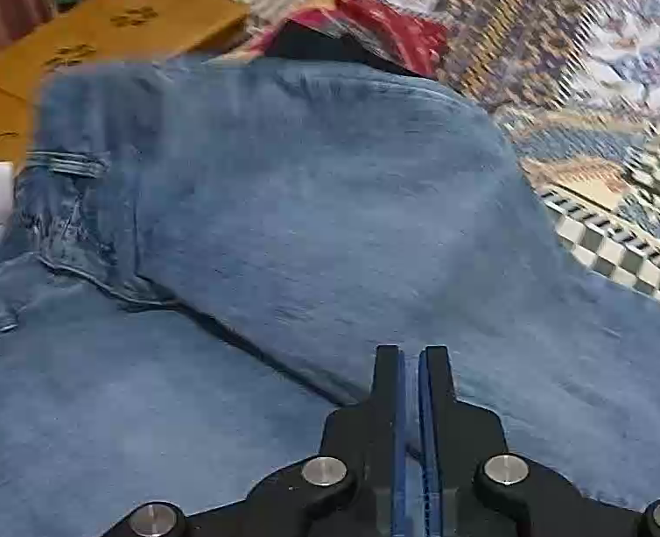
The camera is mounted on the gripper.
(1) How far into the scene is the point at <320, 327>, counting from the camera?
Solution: ~0.18 meters
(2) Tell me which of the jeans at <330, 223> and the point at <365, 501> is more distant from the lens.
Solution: the jeans at <330, 223>
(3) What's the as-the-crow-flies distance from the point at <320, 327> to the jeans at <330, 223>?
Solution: ~0.04 meters
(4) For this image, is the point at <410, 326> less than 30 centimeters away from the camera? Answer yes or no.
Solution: yes
